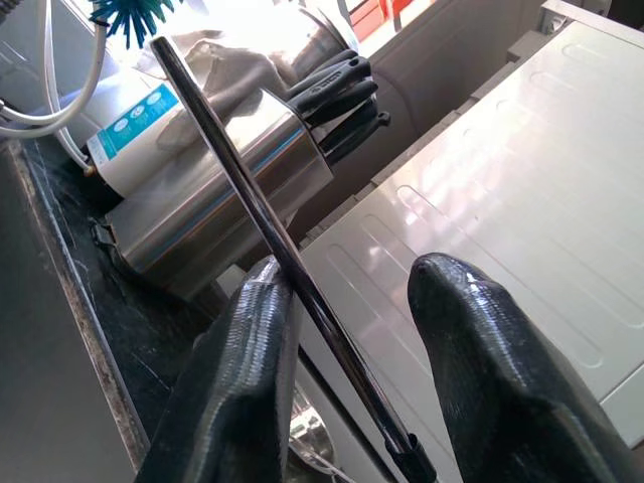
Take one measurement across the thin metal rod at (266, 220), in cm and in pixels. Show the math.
Physical size ≈ 10.9 cm
Opposite edges: (157, 38), (406, 453)
Size in the image = √((406 - 157)² + (453 - 38)²) = 484 px
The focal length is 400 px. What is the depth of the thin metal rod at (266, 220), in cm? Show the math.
Depth = focal length × physical size / size in the image = 400 × 10.9 / 484 = 9.0 cm
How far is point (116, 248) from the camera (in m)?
0.40
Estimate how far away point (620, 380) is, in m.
0.53
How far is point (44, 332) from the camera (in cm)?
29.7
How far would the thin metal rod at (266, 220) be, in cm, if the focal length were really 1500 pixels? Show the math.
Depth = focal length × physical size / size in the image = 1500 × 10.9 / 484 = 33.8 cm
